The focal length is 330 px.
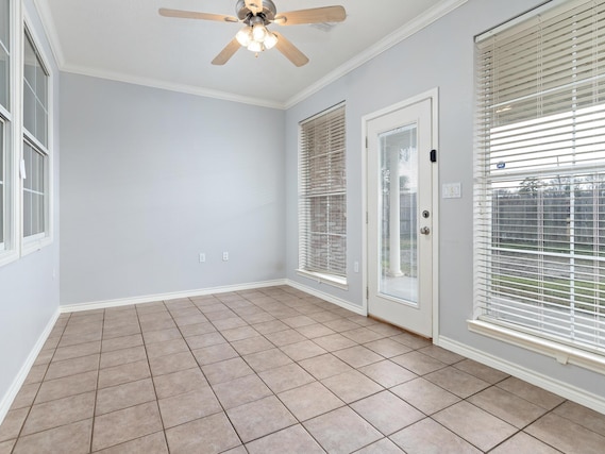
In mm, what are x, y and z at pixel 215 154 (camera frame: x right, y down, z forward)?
(-1196, -994, 4506)

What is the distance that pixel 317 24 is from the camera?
2832 mm

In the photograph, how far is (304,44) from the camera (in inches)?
126

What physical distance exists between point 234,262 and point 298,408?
9.88 feet

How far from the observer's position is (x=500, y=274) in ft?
7.51

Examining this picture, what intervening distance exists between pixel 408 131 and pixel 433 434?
7.73 feet

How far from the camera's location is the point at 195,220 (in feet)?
14.4

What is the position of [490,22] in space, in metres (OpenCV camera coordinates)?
(1.32, -1.43, 2.27)

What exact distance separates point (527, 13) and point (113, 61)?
3.80 meters

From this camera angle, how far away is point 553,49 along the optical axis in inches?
79.7

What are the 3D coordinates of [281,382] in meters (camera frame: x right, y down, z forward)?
(-0.14, 1.02, 2.15)

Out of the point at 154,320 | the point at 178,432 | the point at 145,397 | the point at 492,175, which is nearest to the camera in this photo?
the point at 178,432

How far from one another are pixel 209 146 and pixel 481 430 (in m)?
4.14

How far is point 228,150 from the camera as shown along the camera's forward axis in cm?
460

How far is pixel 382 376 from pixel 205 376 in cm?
120

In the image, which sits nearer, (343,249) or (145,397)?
(145,397)

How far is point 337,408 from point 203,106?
398cm

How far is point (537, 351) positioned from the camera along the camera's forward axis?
2.05 m

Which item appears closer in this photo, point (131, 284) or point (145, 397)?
point (145, 397)

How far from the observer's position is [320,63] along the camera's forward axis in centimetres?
362

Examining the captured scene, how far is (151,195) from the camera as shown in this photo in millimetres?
4112

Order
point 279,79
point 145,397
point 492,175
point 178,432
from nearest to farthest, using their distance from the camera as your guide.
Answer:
1. point 178,432
2. point 145,397
3. point 492,175
4. point 279,79

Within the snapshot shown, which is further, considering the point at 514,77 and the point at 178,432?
the point at 514,77
